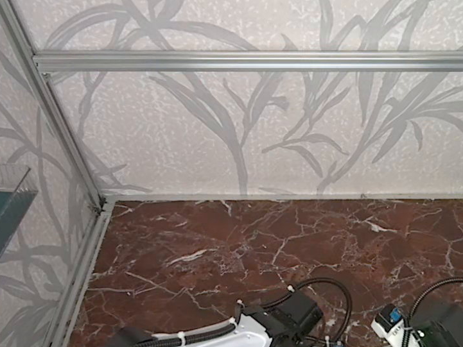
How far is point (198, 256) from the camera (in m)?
1.132
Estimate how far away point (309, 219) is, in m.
1.214
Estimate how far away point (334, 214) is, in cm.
121.8
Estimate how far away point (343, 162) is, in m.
1.216
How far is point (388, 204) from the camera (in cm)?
124.1
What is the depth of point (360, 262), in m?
1.121
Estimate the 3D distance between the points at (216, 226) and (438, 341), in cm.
72.9
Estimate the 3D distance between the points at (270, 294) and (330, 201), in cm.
32.7
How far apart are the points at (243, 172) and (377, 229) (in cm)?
37.9
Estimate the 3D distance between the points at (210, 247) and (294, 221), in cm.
22.1
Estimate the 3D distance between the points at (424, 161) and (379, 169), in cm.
11.5
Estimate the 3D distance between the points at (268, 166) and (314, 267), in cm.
30.0
